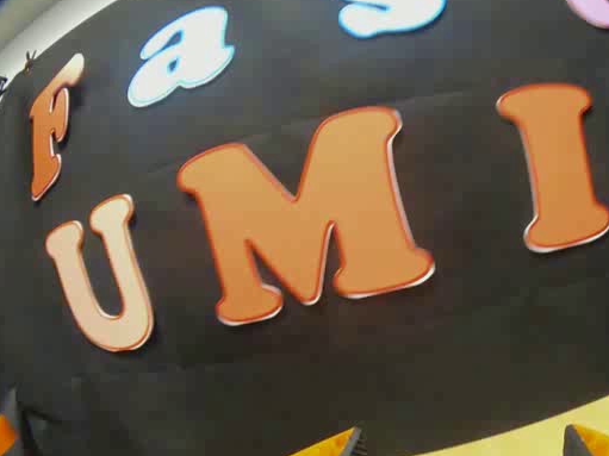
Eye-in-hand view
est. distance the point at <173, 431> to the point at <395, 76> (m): 0.85
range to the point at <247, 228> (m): 0.60
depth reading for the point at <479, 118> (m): 0.53
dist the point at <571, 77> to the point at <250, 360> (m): 0.79
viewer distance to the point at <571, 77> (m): 0.50
